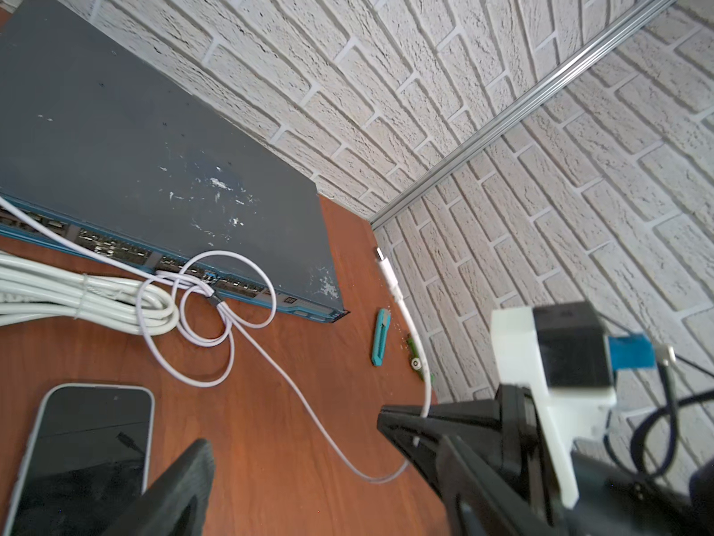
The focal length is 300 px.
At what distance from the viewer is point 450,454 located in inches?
3.61

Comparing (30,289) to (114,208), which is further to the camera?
(114,208)

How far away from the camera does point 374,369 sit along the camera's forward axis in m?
0.54

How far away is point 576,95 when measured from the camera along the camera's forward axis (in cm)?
72.1

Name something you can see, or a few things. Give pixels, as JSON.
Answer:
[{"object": "thin white charging cable", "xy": [227, 353]}, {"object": "plug", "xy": [385, 266]}]

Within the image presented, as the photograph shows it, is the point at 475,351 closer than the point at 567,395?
No

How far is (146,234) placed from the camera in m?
0.27

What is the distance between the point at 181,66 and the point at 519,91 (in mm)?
723

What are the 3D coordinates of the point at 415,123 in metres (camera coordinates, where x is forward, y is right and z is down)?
(0.723, 0.130, -0.311)

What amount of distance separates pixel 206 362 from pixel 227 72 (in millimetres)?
443

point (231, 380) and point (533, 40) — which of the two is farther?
point (533, 40)

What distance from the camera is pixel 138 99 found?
0.35 metres

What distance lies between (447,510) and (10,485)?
0.863ft

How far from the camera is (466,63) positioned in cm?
64.6

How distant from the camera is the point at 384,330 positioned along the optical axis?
2.059 ft

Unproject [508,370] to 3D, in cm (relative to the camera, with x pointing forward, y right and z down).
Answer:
(15.6, 7.4, 4.8)

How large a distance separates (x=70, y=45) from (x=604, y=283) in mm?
876

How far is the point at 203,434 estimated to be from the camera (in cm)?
26.9
